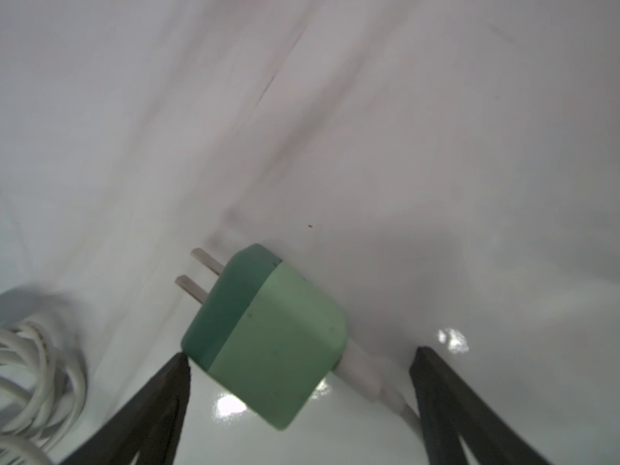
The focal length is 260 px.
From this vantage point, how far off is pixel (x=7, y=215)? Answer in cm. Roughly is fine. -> Depth: 13 centimetres.
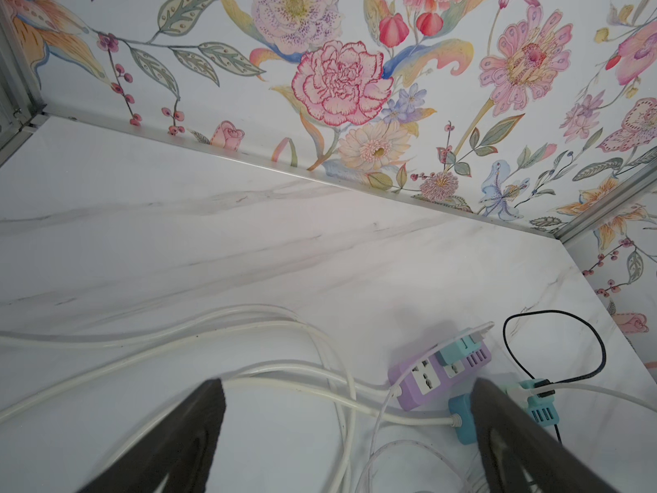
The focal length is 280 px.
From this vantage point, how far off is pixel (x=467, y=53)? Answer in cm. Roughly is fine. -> Depth: 41 centimetres.
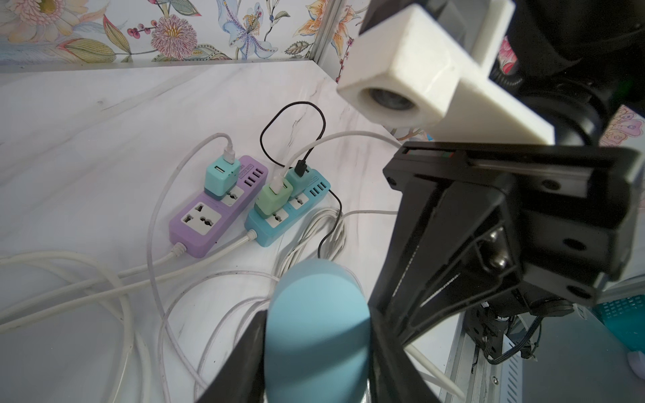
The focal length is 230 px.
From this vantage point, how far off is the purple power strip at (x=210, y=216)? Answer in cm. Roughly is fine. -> Depth: 28 centimetres.
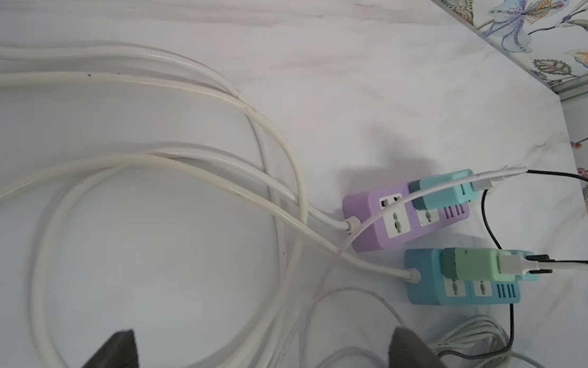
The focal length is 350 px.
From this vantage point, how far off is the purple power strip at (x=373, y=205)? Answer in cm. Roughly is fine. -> Depth: 32 centimetres.
